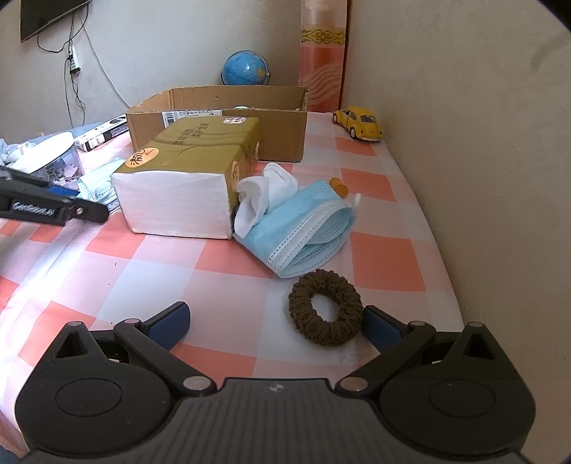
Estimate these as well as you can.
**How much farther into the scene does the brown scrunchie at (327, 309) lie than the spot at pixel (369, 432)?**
The difference in camera distance, the brown scrunchie at (327, 309) minus the spot at pixel (369, 432), is 11.8 centimeters.

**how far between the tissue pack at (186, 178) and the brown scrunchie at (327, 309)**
The direct distance between the tissue pack at (186, 178) and the brown scrunchie at (327, 309) works out to 12.5 centimeters.

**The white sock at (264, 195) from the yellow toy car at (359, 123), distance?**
The yellow toy car at (359, 123) lies at a distance from the white sock at (264, 195) of about 28.4 centimeters.

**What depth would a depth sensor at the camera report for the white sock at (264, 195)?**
In camera coordinates, the white sock at (264, 195) has a depth of 16.7 centimeters.

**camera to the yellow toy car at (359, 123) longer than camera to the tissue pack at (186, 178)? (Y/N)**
Y

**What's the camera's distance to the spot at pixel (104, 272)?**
The distance from the camera to the spot at pixel (104, 272) is 17.5 centimeters.

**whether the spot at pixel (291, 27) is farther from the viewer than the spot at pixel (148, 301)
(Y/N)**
Y

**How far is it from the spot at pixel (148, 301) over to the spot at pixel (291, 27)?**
The distance of the spot at pixel (148, 301) from the spot at pixel (291, 27) is about 129.9 centimeters.

